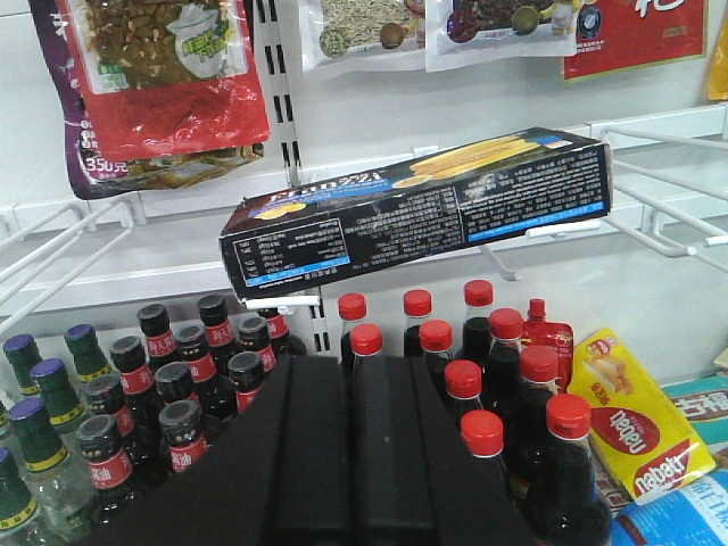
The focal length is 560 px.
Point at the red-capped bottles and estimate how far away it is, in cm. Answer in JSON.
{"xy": [484, 444], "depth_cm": 43.6}
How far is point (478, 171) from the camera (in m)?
0.278
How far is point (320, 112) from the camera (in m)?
0.593
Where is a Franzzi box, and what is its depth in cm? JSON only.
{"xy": [421, 211], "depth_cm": 27.3}
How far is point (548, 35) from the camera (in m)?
0.486
